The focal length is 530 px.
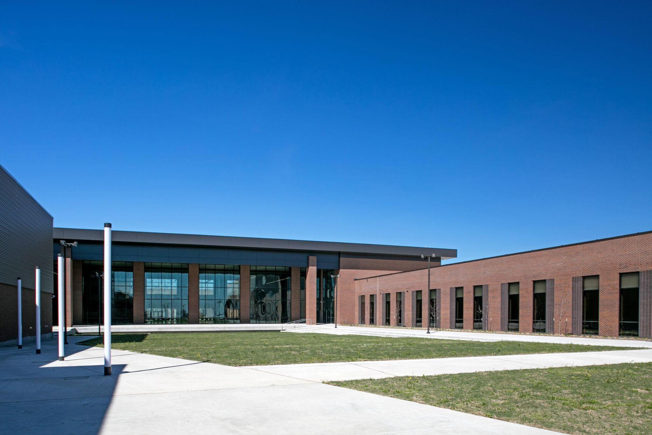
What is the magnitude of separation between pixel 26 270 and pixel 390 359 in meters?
28.6

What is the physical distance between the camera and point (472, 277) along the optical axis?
4806 cm

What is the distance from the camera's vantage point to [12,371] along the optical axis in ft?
51.3

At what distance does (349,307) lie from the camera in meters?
72.3

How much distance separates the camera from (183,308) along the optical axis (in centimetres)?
6869

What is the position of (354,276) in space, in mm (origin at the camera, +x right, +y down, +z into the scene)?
(3956, 8229, 72875)

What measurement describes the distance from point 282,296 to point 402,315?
20.4 meters

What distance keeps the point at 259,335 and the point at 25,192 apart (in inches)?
781

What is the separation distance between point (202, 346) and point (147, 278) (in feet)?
148

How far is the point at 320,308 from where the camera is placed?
74750mm

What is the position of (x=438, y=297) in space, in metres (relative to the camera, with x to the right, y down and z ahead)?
(11.41, 8.15, 53.41)

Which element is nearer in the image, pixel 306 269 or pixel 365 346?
pixel 365 346

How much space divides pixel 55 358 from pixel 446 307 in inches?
1525

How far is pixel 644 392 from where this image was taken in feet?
34.4

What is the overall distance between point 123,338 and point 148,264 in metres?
33.2

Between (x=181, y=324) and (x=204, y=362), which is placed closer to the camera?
(x=204, y=362)

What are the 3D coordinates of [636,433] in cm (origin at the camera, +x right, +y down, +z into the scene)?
(434, 301, 734)

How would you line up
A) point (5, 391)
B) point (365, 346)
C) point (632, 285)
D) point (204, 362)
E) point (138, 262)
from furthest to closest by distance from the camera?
point (138, 262) > point (632, 285) > point (365, 346) > point (204, 362) > point (5, 391)

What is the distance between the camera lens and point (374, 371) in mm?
14398

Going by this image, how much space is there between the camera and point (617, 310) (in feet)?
108

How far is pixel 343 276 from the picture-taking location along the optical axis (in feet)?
237

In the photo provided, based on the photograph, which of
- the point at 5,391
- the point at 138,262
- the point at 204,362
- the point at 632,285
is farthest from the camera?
the point at 138,262

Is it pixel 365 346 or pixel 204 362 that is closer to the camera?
pixel 204 362
